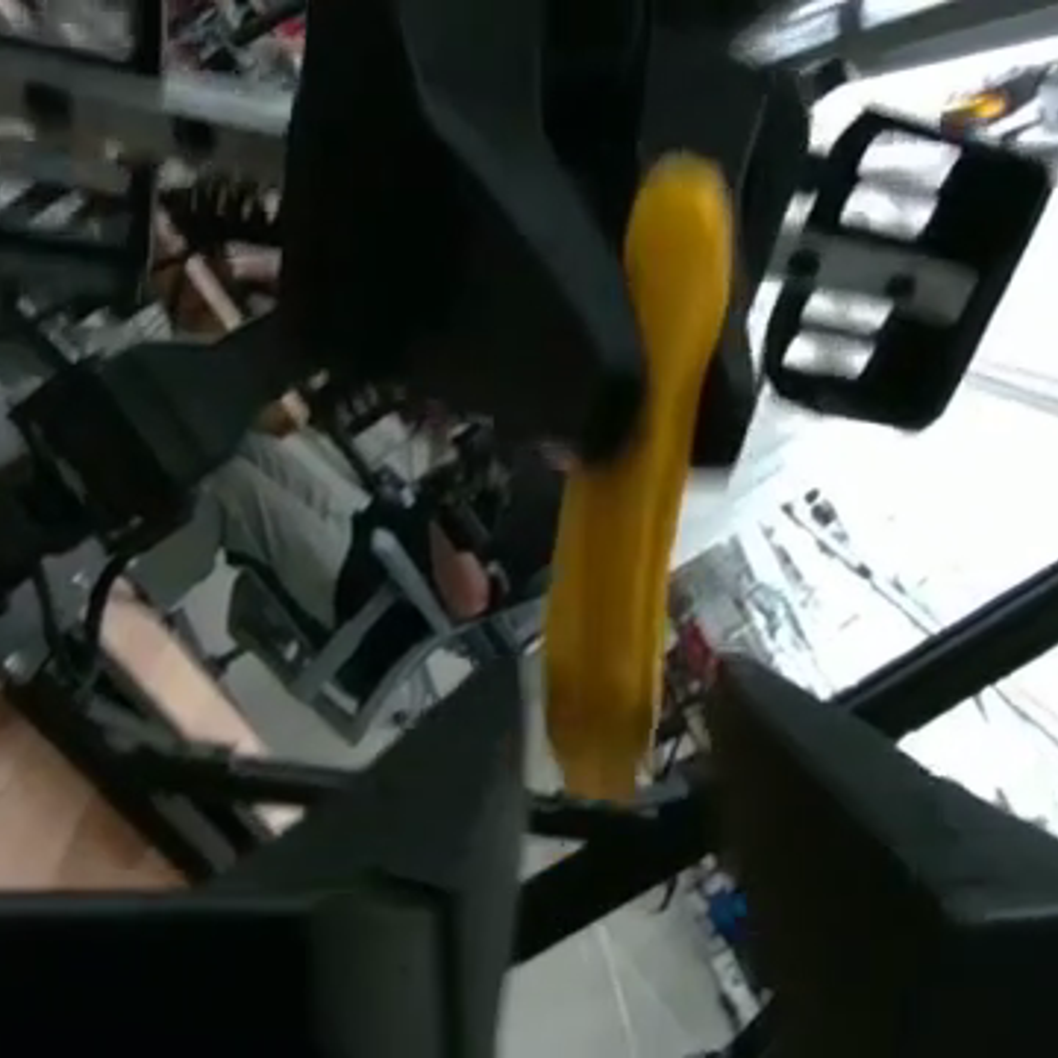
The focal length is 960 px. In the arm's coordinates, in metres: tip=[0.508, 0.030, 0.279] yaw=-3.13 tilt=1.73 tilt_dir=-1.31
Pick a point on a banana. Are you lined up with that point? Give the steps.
Banana: at (595, 733)
Spot straight below the gripper: left of the picture
Gap right in the picture ~ 0.003 m
Gap up in the picture ~ 0.010 m
Picture right, in the arm's axes = (cos(yaw), sin(yaw)) = (cos(-3.13), sin(-3.13)) = (-1.000, -0.012)
Picture up, in the arm's axes = (-sin(yaw), cos(yaw)) = (0.012, -1.000)
Move = gap right * picture right + gap up * picture up = 0.003 * (-1.000, -0.012) + 0.010 * (0.012, -1.000) = (-0.003, -0.010) m
Goal = tip + move = (0.508, 0.030) + (-0.003, -0.010) = (0.505, 0.020) m
Distance to move = sqrt((-0.003)**2 + (-0.010)**2) = 0.010 m
Lined up (within 0.02 m)? 0.010 < 0.02, so yes
